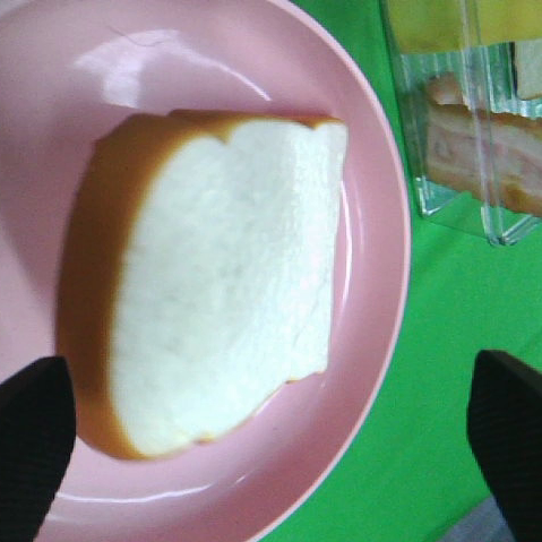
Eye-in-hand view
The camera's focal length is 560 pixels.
What direction, left or right, puts the gripper in line with the plate at (17, 89)?
Left, I think.
Approach-axis distance from fingertips to the plate at (17, 89), please.
The plate at (17, 89): 6.5 cm.
